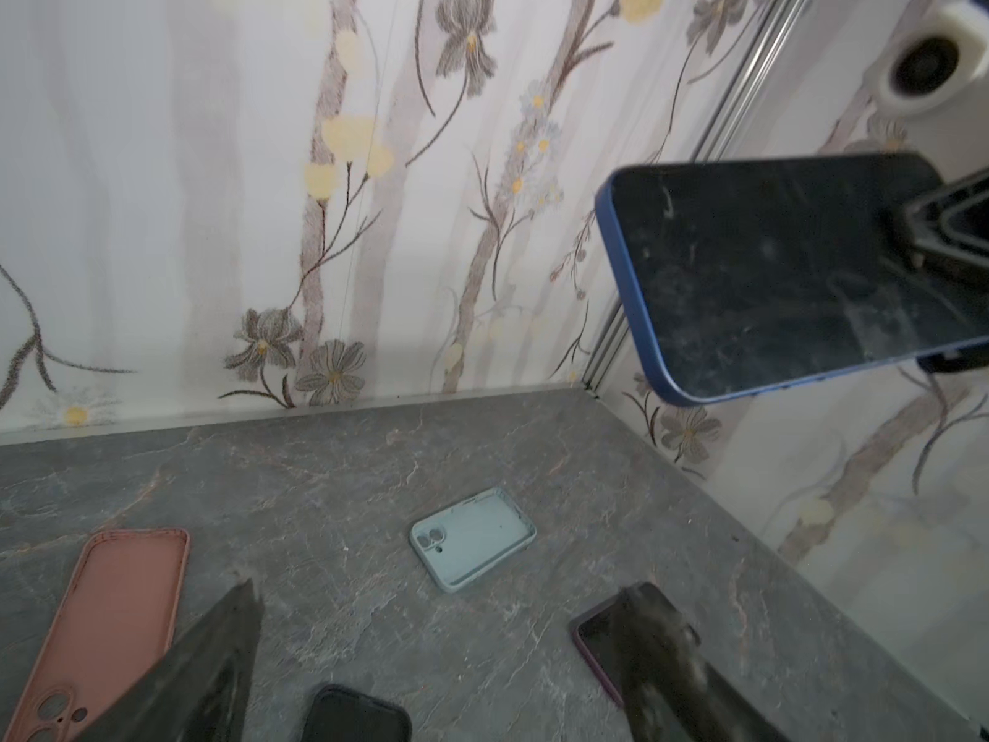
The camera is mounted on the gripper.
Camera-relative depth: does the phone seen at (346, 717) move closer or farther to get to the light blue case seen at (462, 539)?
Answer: farther
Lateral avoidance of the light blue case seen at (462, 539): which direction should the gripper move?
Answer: left
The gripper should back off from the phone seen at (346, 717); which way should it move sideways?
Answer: right
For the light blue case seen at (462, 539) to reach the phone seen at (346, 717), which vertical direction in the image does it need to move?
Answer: down
